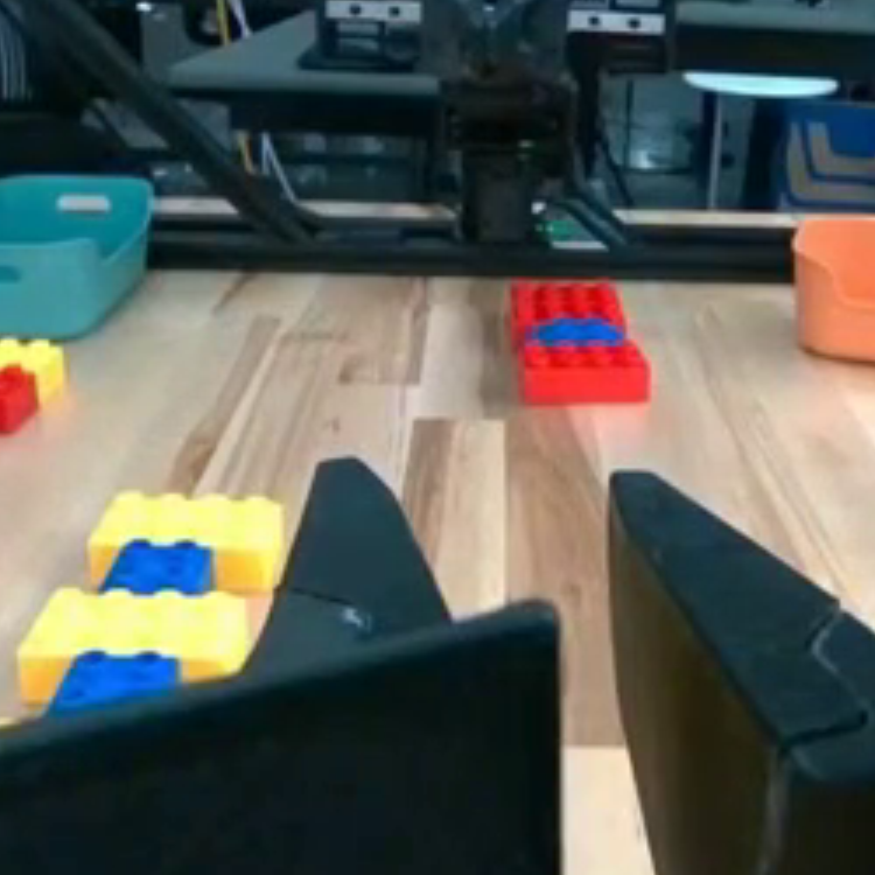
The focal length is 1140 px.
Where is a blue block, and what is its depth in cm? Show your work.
Location: (152, 568)
Opposite edges: (113, 568), (211, 568)
Apparent size = 211 − 113 = 98 px
True size ≈ 3.3 cm
Distance from the camera = focal length × true size / apparent size = 1140 × 3.3 / 98 = 38.4 cm
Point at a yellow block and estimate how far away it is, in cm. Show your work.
Location: (190, 628)
Opposite edges: (17, 655), (245, 615)
Apparent size = √((245 − 17)² + (655 − 615)²) = 231 px
True size ≈ 6.9 cm
Distance from the camera = focal length × true size / apparent size = 1140 × 6.9 / 231 = 34.1 cm
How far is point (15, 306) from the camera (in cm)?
61.6
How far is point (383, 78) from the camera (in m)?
1.144
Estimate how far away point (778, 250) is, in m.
0.797
